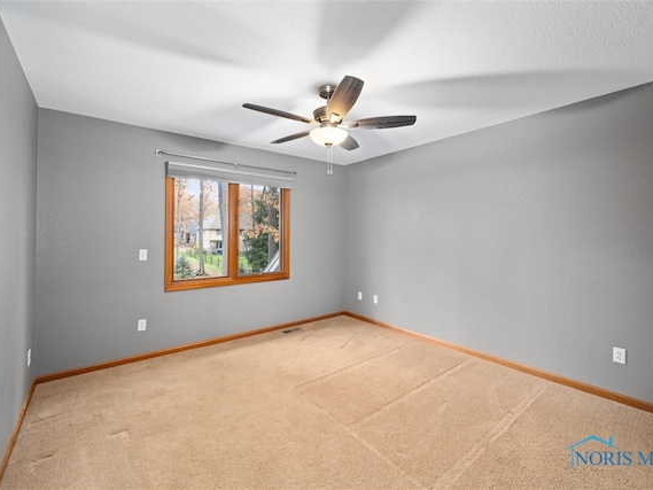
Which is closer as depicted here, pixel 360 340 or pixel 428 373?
pixel 428 373

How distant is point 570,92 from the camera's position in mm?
2408

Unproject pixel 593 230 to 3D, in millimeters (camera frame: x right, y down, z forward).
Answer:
(2188, -123, 2541)

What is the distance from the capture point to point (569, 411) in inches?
90.1

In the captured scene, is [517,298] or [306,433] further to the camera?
[517,298]

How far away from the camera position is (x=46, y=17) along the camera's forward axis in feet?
5.16

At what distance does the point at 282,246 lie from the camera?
4.28 meters

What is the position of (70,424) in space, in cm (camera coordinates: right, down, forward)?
(-172, 120, 207)

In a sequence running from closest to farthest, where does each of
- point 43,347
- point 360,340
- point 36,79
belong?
point 36,79 → point 43,347 → point 360,340

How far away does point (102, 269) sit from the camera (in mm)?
2940

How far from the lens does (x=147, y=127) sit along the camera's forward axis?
3151 millimetres

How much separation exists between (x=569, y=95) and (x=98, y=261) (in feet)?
14.2

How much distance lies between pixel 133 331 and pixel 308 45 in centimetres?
304

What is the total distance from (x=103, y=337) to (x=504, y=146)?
4.32m

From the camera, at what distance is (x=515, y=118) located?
296cm

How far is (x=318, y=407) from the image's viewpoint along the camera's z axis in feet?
7.57

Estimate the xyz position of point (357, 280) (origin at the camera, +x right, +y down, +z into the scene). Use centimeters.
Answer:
(46, 53, 465)

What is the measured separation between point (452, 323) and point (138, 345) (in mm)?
3368

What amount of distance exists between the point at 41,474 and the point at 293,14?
9.00 feet

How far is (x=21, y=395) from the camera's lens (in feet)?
6.91

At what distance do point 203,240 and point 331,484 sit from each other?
2.83m

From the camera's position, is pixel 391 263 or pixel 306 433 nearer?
pixel 306 433

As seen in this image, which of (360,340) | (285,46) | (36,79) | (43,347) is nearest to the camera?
(285,46)
